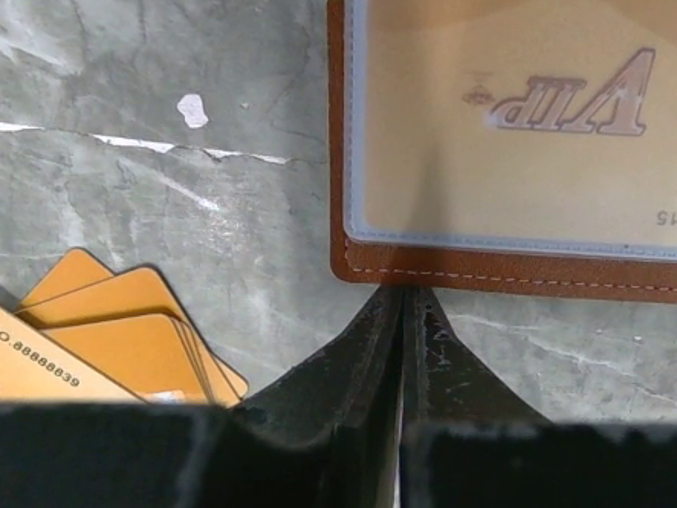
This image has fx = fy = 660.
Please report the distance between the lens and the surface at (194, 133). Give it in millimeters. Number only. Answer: 143
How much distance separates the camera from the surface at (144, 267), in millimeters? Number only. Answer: 161
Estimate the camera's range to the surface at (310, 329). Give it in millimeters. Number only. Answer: 162
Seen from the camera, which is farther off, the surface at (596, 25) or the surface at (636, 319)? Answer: surface at (636, 319)
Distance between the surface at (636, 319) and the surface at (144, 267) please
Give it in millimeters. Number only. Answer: 114
